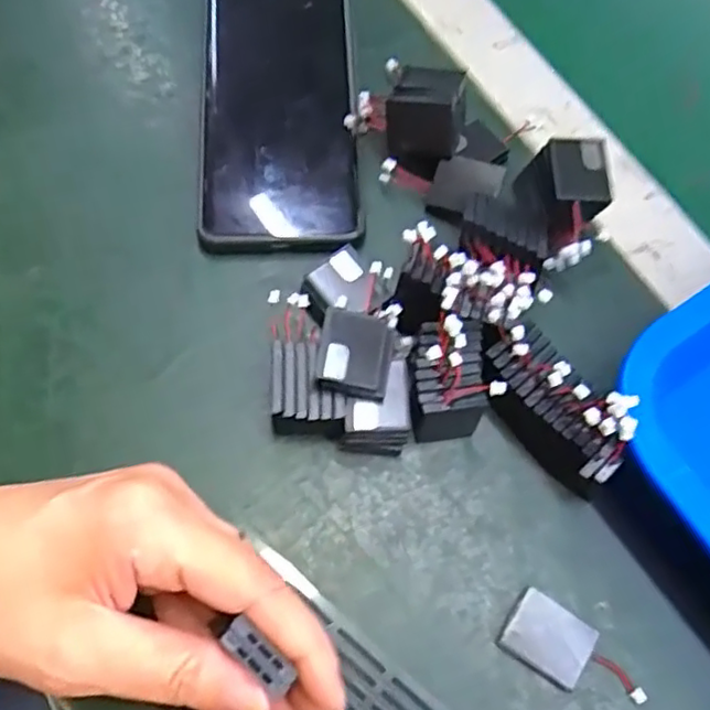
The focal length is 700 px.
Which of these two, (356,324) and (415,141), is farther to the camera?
(415,141)

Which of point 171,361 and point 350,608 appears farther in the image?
point 171,361

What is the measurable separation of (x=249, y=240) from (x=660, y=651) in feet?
0.78

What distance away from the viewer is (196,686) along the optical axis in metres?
0.21

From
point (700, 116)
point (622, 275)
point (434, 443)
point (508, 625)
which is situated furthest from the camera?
point (700, 116)

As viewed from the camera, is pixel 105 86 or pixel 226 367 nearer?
pixel 226 367

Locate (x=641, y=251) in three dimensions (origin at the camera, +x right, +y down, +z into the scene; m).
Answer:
(0.136, -0.049, 0.334)

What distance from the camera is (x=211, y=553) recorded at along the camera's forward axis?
0.20 metres

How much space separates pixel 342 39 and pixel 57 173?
0.515ft

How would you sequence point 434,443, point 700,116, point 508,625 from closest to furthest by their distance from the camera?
point 508,625 < point 434,443 < point 700,116

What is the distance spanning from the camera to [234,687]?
20.9 cm

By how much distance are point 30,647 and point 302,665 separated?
0.251 ft

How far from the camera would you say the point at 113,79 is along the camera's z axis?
14.02 inches

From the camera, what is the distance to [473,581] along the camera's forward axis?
0.904 feet

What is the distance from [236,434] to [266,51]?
19.5 centimetres

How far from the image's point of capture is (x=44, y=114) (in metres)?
0.35

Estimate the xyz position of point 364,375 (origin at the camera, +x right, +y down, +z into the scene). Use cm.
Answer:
(0.4, 0.8, 27.1)

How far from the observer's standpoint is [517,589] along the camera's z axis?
276mm

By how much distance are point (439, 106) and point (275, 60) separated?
0.09 m

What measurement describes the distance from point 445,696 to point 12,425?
20.1 cm

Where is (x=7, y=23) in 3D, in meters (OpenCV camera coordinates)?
(-0.185, -0.176, 0.375)

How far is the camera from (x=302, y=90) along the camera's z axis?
34.2cm

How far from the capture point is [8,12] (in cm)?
37.8
